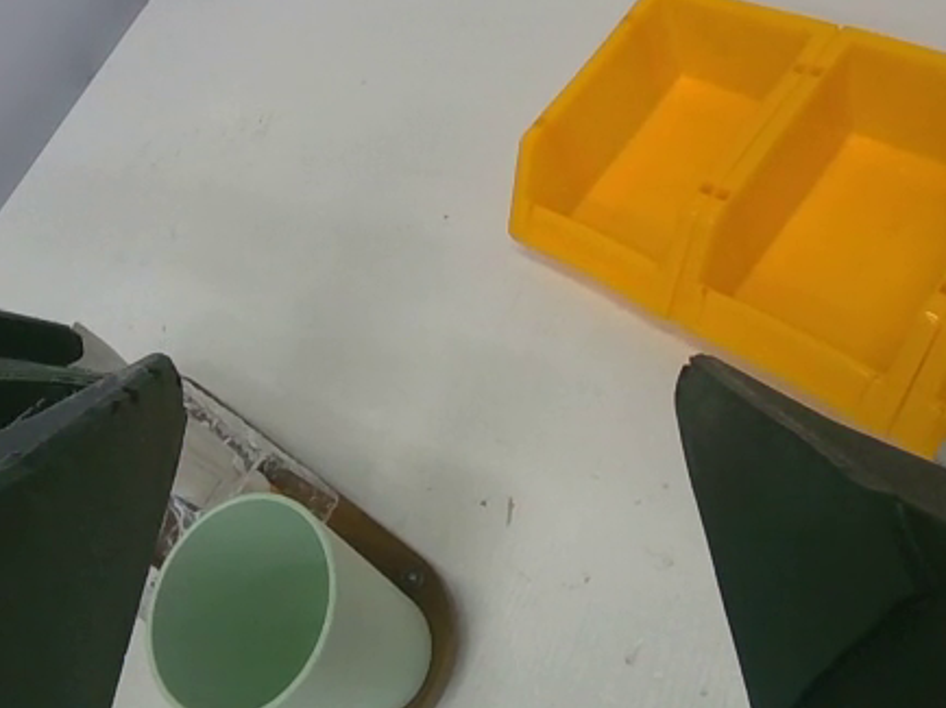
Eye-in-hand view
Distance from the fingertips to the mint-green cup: 31 centimetres.
